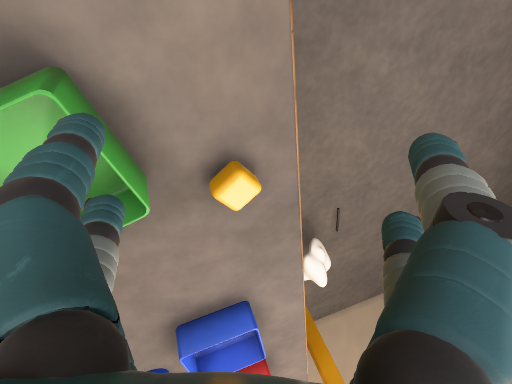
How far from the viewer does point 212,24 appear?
0.25 metres

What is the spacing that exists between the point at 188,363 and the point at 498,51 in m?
1.89

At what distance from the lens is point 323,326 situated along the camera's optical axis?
2654 millimetres

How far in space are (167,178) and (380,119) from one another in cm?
142.5

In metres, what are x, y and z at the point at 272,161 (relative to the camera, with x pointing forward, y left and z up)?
(0.360, -0.019, 0.036)

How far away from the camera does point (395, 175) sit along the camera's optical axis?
5.972 ft

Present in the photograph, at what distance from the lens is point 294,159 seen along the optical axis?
1.212 ft

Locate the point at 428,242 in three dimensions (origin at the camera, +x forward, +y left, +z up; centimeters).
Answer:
(6.5, -3.7, -1.1)

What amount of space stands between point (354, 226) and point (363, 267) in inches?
22.10

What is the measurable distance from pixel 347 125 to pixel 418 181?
4.799 ft

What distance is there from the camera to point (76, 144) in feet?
0.31

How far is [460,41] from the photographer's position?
1383 mm

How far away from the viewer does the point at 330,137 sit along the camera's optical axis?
1.48 m

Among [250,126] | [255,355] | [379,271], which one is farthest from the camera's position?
[379,271]

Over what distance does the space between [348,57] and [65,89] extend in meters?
1.25

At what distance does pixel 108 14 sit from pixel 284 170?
0.761 ft

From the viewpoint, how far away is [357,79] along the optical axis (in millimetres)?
1331

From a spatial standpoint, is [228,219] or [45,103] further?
[228,219]

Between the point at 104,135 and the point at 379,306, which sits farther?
the point at 379,306

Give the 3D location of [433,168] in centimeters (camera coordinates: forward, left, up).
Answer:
(9.2, -5.3, 0.7)

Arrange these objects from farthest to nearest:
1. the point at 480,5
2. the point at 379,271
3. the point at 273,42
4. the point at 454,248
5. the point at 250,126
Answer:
the point at 379,271 > the point at 480,5 > the point at 250,126 > the point at 273,42 > the point at 454,248

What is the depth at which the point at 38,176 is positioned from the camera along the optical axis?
2.98 inches

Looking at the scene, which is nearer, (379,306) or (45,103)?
(45,103)
